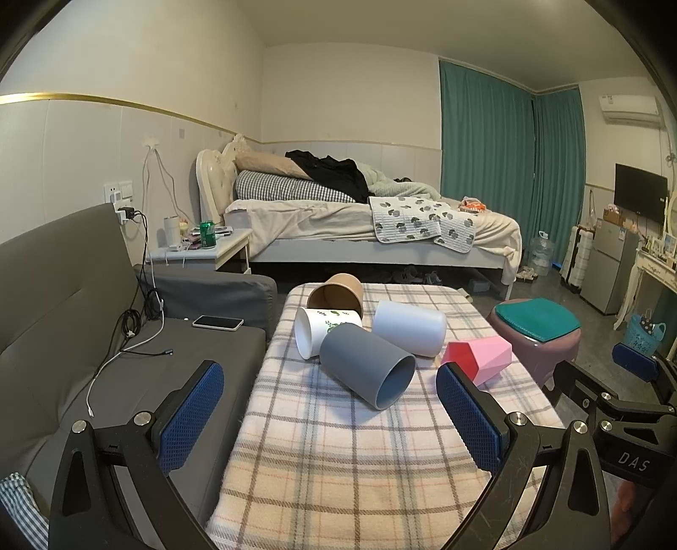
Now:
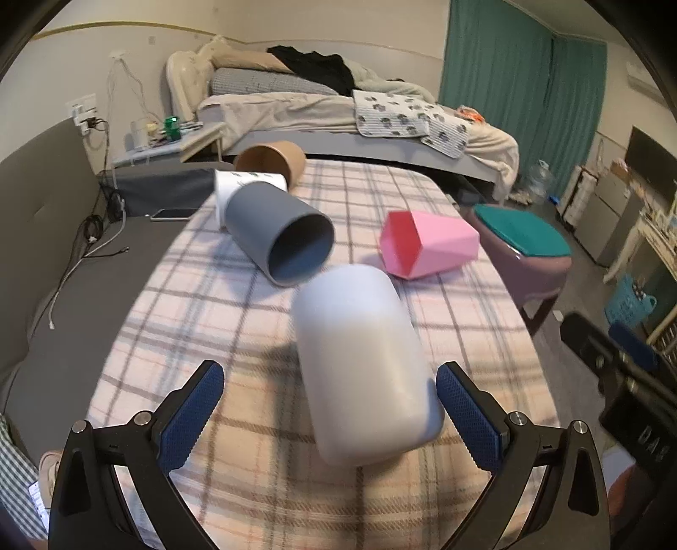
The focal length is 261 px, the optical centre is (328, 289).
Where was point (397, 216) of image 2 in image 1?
[455, 346]
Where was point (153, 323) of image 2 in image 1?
[271, 445]
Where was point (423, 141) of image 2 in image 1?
[436, 241]
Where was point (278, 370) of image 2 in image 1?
[393, 471]
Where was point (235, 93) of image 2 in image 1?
[259, 199]
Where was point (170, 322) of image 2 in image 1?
[289, 443]
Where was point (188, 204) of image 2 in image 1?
[230, 314]
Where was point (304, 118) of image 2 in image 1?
[326, 227]
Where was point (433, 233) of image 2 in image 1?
[485, 356]
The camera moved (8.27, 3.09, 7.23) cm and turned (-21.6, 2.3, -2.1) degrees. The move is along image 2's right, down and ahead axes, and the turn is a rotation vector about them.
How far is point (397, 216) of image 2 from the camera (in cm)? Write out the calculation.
Match in image 1: (455, 346)
Lens distortion: too large to triangulate
Estimated depth: about 23.2 cm
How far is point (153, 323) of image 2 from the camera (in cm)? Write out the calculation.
Match in image 1: (271, 445)
Lens distortion: too large to triangulate
Estimated depth: about 19.1 cm
